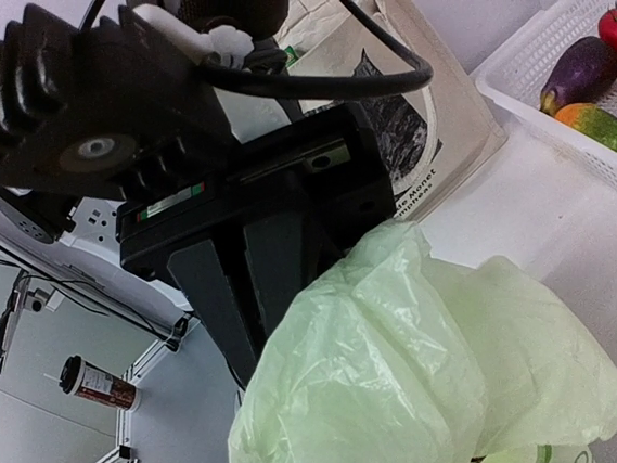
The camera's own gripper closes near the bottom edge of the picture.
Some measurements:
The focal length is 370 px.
lateral correction for the plastic bag seen at (413, 365) ... right
Own-frame vertical fingertip shift toward the plastic bag seen at (413, 365) ... up
